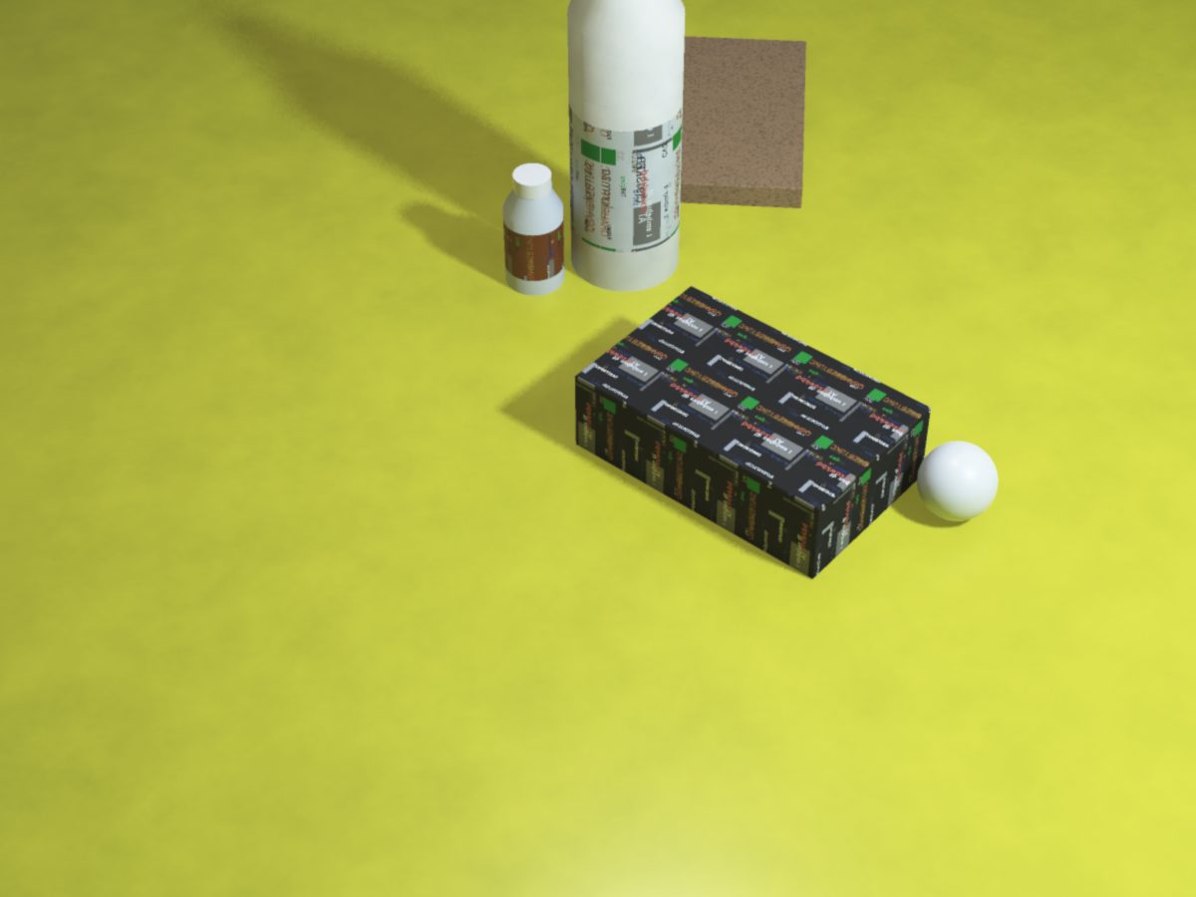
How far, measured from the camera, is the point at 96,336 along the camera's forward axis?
1.70 metres

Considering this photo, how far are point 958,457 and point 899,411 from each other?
0.05 meters

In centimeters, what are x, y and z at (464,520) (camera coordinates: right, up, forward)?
(-9.5, -5.2, 154.7)

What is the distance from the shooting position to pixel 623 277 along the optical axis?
5.668 ft

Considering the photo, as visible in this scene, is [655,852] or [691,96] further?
[691,96]

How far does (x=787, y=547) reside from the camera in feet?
4.92

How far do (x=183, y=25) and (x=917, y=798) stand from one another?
42.84 inches

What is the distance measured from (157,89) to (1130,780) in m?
1.08

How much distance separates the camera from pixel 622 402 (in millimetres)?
1537

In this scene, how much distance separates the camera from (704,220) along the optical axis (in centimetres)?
180.6

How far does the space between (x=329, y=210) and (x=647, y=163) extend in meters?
0.31

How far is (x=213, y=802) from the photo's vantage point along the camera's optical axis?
1363 millimetres

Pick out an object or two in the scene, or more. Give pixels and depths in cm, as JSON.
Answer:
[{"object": "box", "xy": [751, 429], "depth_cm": 151.5}, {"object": "ball", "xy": [957, 480], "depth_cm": 150.5}]

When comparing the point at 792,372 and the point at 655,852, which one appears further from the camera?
the point at 792,372

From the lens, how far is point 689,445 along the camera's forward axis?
1512 millimetres

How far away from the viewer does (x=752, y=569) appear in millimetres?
1510

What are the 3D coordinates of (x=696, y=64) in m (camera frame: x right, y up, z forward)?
(0.088, 0.346, 1.943)

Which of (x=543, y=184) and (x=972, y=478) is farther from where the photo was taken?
(x=543, y=184)
